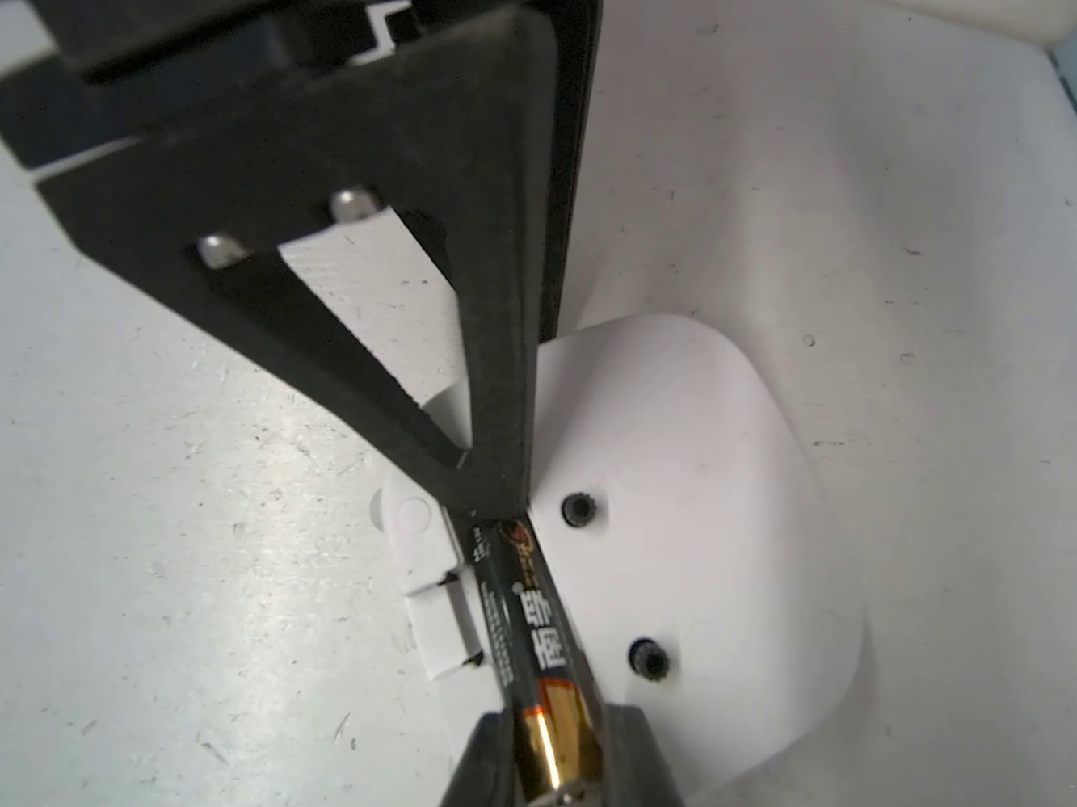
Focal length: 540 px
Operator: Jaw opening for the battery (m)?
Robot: For the battery, the width is 0.014 m.
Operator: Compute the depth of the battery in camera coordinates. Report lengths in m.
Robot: The battery lies at roughly 0.103 m from the camera.
